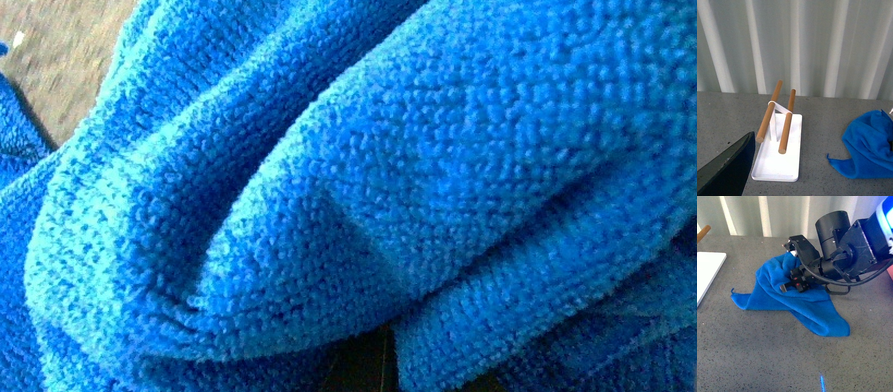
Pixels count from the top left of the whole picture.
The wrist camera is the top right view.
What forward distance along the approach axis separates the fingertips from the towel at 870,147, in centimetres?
24 centimetres along the approach axis.
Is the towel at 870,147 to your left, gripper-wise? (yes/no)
No
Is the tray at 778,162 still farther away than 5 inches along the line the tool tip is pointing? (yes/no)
Yes
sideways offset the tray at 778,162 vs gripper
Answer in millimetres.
Estimate: 81 millimetres to the left.
